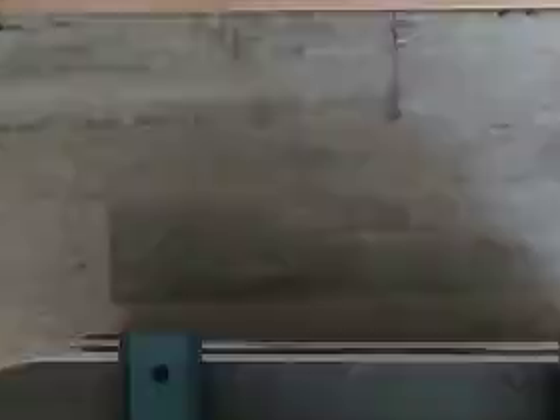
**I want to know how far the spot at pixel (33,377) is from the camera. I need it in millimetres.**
672 millimetres

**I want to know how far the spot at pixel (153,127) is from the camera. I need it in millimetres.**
999 millimetres

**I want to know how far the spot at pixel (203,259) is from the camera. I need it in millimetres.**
999 millimetres

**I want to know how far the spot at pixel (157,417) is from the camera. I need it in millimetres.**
645 millimetres

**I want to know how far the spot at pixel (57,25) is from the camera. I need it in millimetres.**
1001 millimetres

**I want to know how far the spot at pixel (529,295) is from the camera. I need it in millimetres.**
987 millimetres

